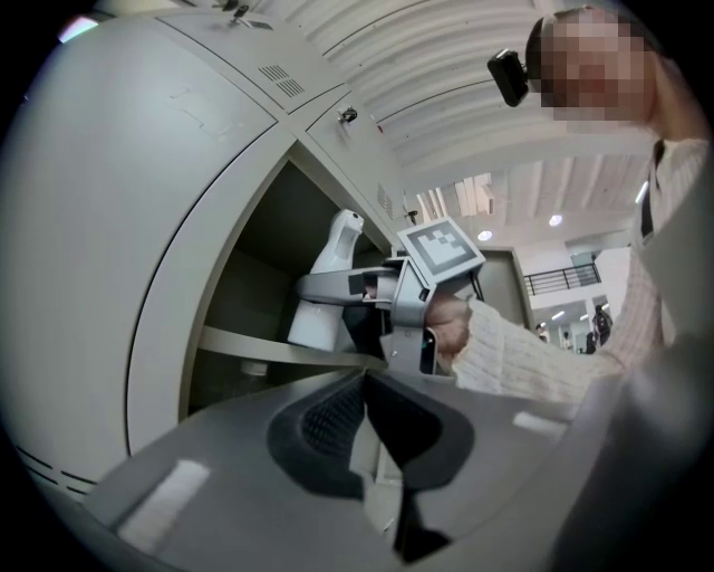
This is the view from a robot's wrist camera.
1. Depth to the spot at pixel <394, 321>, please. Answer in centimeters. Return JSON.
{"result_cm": 14.1}
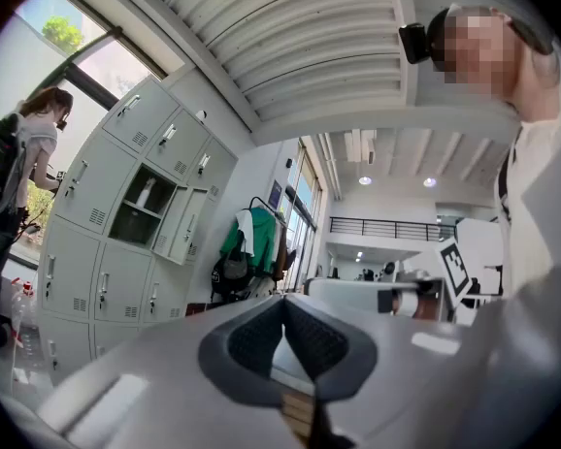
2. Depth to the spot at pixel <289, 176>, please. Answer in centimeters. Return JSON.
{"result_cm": 297.0}
